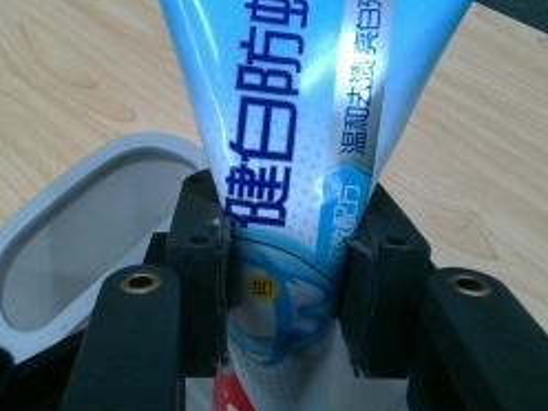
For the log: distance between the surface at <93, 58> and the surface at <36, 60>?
About 4.2 cm.
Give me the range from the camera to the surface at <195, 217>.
About 8.4 cm.
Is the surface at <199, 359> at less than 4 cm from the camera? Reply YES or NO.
NO.
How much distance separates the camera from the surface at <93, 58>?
About 32.5 cm.
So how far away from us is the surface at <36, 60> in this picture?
About 32.4 cm.
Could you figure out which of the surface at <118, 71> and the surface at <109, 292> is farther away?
The surface at <118, 71>.
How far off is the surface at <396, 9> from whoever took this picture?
About 8.1 cm.
